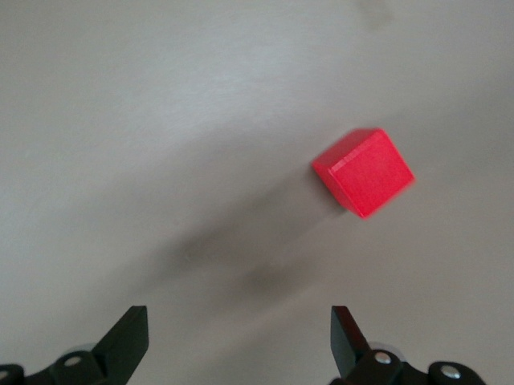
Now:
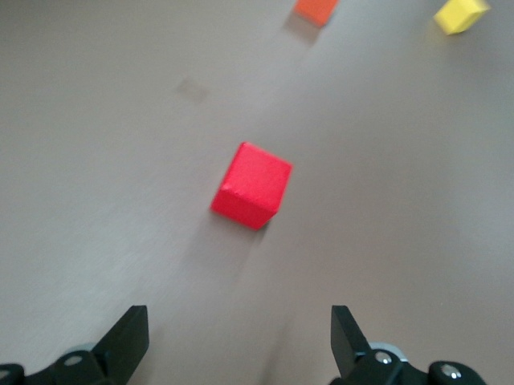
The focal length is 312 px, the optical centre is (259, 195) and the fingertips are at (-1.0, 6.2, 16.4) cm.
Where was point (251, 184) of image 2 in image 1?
[359, 180]
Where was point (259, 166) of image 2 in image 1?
[379, 164]
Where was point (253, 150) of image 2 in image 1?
[384, 143]
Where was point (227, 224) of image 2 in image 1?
[319, 186]
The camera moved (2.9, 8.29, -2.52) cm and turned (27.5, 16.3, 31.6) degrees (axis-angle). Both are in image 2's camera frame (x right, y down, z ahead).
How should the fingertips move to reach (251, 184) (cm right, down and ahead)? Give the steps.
Same point in image 1: (359, 180)
Lens distortion: small
Without the rotation = (359, 180) rotated by (-27.5, -16.3, -31.6) degrees = (292, 300)
Parallax in y = 300 - 184 = 116 px
Pixels from centre = 300 - 195 = 105 px
Depth = (focal length * move down - pixels from centre * move ahead) / parallax = (312 * 8.29 - 105 * (-2.52)) / 116 = (2586.48 - (-264.6)) / 116 = 2851.08 / 116 = 24.6 cm
Right of the camera = (x - centre x) * depth / focal length = (251 - 259) * 24.6 / 312 = -0.6 cm
Down from the camera = (y - centre y) * depth / focal length = (184 - 195) * 24.6 / 312 = -0.9 cm
From the fingertips = (right, down, depth) - fingertips = (-0.6, -0.9, 24.6) - (-1.0, 6.2, 16.4) = (0.4, -7.1, 8.2) cm
Is that point where the fingertips would close? no
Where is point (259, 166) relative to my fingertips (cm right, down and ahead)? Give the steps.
Same point in image 1: (379, 164)
Lens distortion: small
Without the rotation = (379, 164) rotated by (-27.5, -16.3, -31.6) degrees = (298, 275)
Parallax in y = 275 - 166 = 109 px
Pixels from centre = 275 - 195 = 80 px
Depth = (focal length * move down - pixels from centre * move ahead) / parallax = (312 * 8.29 - 80 * (-2.52)) / 109 = (2586.48 - (-201.6)) / 109 = 2788.08 / 109 = 25.6 cm
Right of the camera = (x - centre x) * depth / focal length = (259 - 259) * 25.6 / 312 = 0.0 cm
Down from the camera = (y - centre y) * depth / focal length = (166 - 195) * 25.6 / 312 = -2.4 cm
From the fingertips = (right, down, depth) - fingertips = (0.0, -2.4, 25.6) - (-1.0, 6.2, 16.4) = (1.0, -8.6, 9.2) cm
Is that point where the fingertips would close? no
